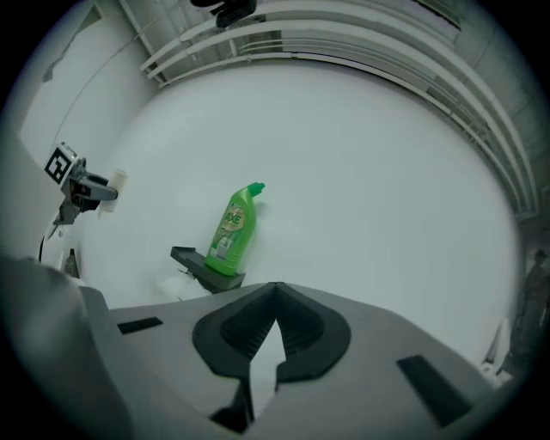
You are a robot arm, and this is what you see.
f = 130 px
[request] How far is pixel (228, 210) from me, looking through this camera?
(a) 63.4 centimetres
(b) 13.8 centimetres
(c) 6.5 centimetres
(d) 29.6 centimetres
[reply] d
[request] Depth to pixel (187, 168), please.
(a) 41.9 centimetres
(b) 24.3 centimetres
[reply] a
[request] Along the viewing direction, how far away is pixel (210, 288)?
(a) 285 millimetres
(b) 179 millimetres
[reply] a
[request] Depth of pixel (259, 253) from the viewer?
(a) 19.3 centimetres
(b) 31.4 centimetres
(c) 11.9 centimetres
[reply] b
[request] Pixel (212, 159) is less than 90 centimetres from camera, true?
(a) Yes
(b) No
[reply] a
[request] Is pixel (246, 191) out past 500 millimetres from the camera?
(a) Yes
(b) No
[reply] b
